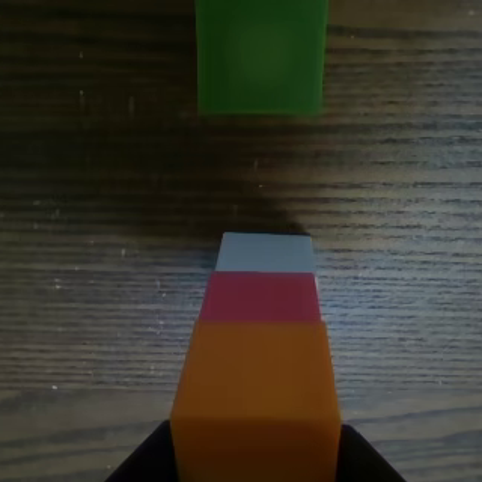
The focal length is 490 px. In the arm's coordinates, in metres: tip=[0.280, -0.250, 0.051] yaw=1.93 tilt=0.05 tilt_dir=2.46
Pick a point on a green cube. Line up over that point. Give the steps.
Green cube: pixel (259, 35)
Spot straight below the gripper: (252, 452)
Error right in the image ~ 0.002 m
Error up in the image ~ 0.074 m
Image right, in the arm's axes = (cos(yaw), sin(yaw)) = (cos(1.93), sin(1.93)) = (-0.352, 0.936)
Image up, in the arm's axes = (-sin(yaw), cos(yaw)) = (-0.936, -0.352)
Move = error right * image right + error up * image up = 0.002 * (-0.352, 0.936) + 0.074 * (-0.936, -0.352) = (-0.070, -0.024) m
Goal = tip + move = (0.280, -0.250) + (-0.070, -0.024) = (0.210, -0.274) m
Length of the move = sqrt((-0.070)**2 + (-0.024)**2) = 0.074 m
Lined up already (within 0.02 m)? 0.074 >= 0.02, so no
